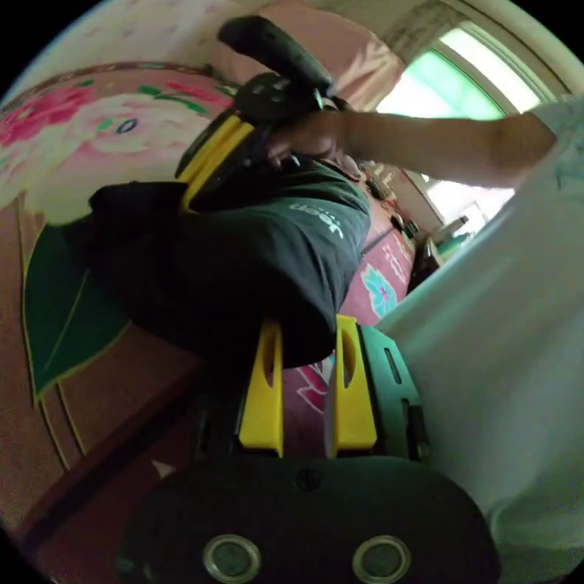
> What is the distance between the camera and the surface at (322, 374), in centimeters? Round it.
25
> Find the depth of the surface at (395, 476). Measure in centimeters. Round it.
4
> What distance is the surface at (188, 383) from the camera at, in centimeters? Round it.
16
> How far is the surface at (196, 382) from me, looking through this camera, in centimeters? Round it.
17
> From the viewpoint of this shot, is the surface at (196, 476) under 2.7 cm away? Reply YES or NO.
NO
> At what distance from the camera does the surface at (182, 414) appear, in centimeters? Round it.
15
> Looking at this photo, what's the depth of the surface at (335, 468), in centimeters? Round it.
4
> Calculate the distance from the surface at (182, 414) to the surface at (196, 382). Measure in centimeters. Round it.
3
